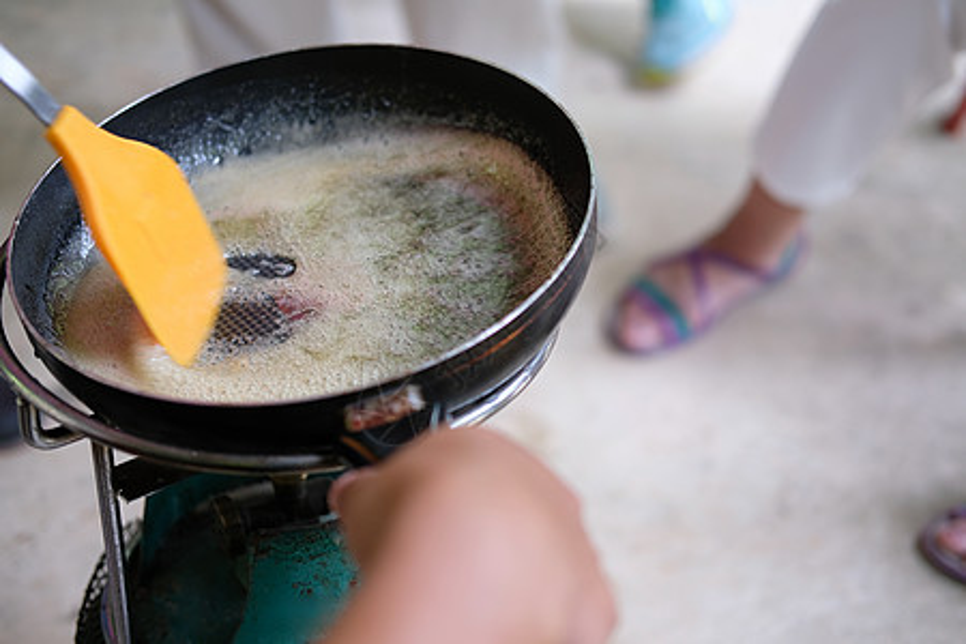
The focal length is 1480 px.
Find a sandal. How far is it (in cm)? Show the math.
Position in the image: (700, 295)
Opposite edges: (610, 331), (803, 245)
Apparent size = sqrt((803 - 610)^2 + (331 - 245)^2) = 211 px
True size ≈ 22.0 cm
Depth = focal length * true size / apparent size = 1480 * 22.0 / 211 = 154.3 cm
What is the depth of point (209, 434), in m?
0.843
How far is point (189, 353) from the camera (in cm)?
91.0
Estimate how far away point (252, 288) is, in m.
0.960
